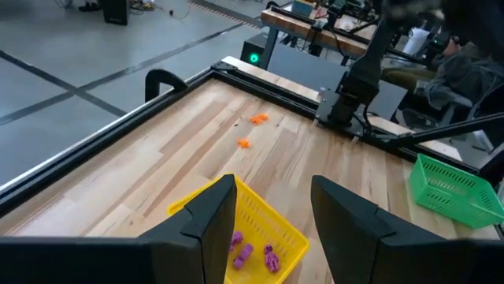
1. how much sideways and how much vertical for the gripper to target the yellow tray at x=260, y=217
0.1 in to the left, then 6.5 in down
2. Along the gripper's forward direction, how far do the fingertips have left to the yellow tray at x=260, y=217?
~8.1 in
